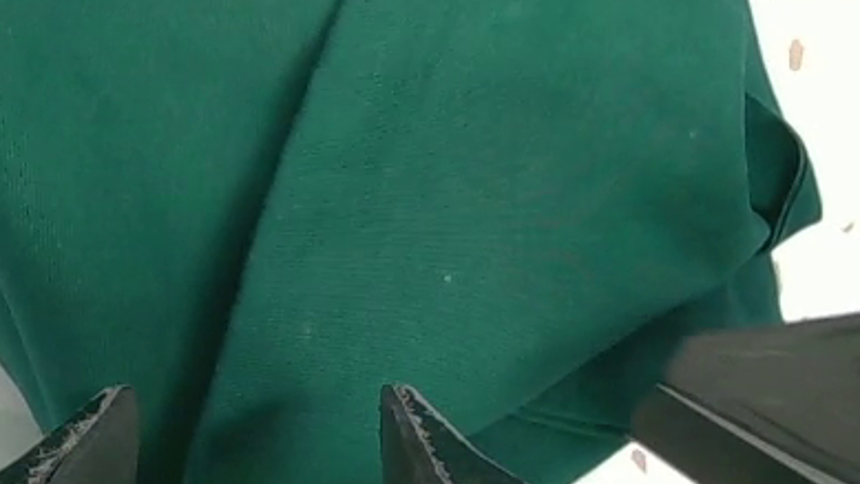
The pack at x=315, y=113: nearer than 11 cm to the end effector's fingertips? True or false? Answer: True
